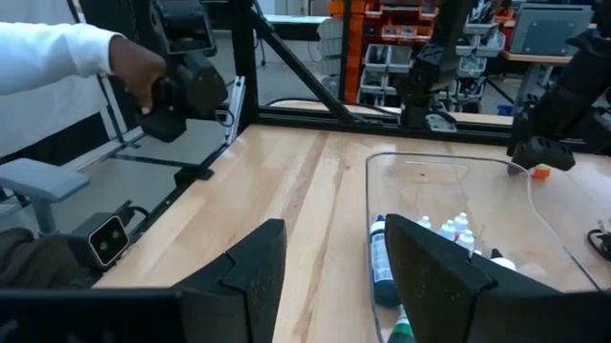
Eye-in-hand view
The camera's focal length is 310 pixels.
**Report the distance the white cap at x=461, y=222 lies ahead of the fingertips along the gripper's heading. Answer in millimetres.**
203

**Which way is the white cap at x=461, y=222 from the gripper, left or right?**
right

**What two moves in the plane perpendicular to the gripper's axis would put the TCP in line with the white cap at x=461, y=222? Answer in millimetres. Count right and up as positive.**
[159, -112]

